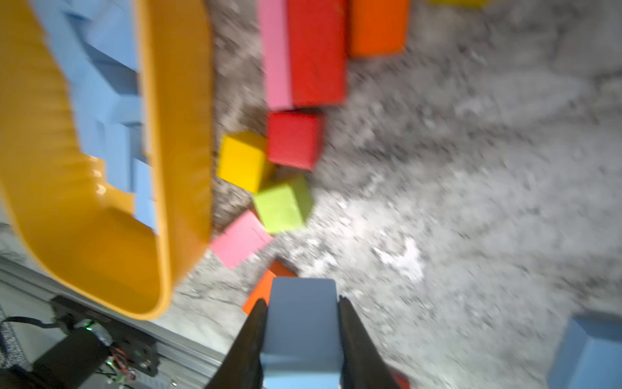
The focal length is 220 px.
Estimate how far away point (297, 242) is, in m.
0.19
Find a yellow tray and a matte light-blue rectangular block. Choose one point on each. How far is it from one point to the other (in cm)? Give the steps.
Yellow tray: at (100, 252), depth ~ 21.3 cm
Matte light-blue rectangular block: at (121, 135), depth ~ 18.4 cm
Offset in the image plane ~ 11.0 cm
Depth offset = 21.3 - 18.4 = 2.9 cm
Straight-line distance = sqrt(offset in the image plane**2 + depth offset**2) = sqrt(11.0**2 + 2.9**2) = 11.4 cm
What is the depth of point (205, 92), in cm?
15.3
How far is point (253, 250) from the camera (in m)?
0.19
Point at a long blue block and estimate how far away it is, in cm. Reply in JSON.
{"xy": [111, 38], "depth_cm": 14.5}
